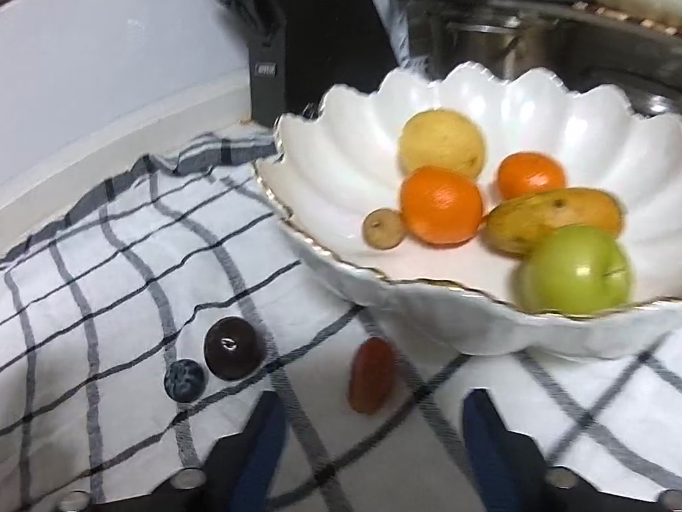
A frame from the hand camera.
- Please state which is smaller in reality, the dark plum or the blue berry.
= blue berry
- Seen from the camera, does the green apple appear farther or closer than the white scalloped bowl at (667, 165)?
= closer
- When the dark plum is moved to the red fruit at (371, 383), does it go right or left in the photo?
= right
